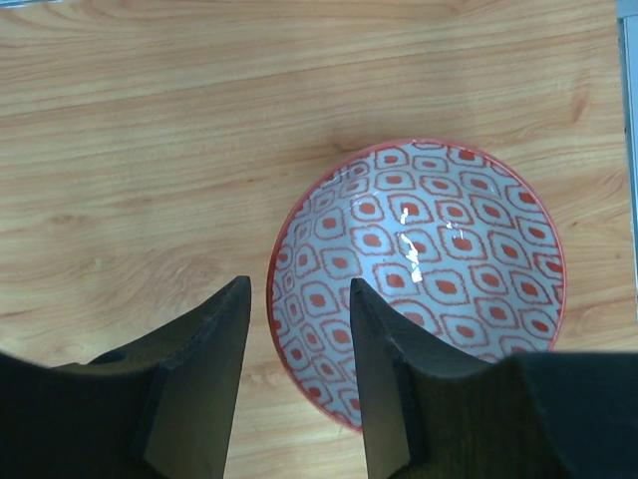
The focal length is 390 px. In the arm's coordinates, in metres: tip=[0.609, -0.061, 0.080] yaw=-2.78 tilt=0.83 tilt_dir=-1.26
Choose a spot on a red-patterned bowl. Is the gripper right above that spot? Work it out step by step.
Red-patterned bowl: at (440, 259)
Spot straight below the gripper: (298, 281)
Error right in the picture ≈ 0.068 m
Error up in the picture ≈ 0.007 m
Picture right, in the arm's axes = (cos(yaw), sin(yaw)) = (cos(-2.78), sin(-2.78)) = (-0.935, -0.354)
Picture up, in the arm's axes = (-sin(yaw), cos(yaw)) = (0.354, -0.935)
Move = error right × picture right + error up × picture up = 0.068 × (-0.935, -0.354) + 0.007 × (0.354, -0.935) = (-0.061, -0.031) m
Target = tip + move = (0.609, -0.061) + (-0.061, -0.031) = (0.548, -0.092) m
Distance to move = √((-0.061)² + (-0.031)²) = 0.068 m
Lined up (within 0.02 m)? 0.068 ≥ 0.02, so no
